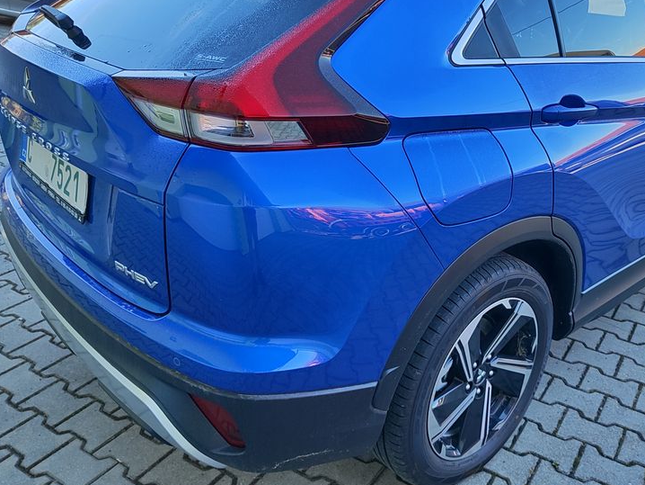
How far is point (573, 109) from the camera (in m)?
1.656
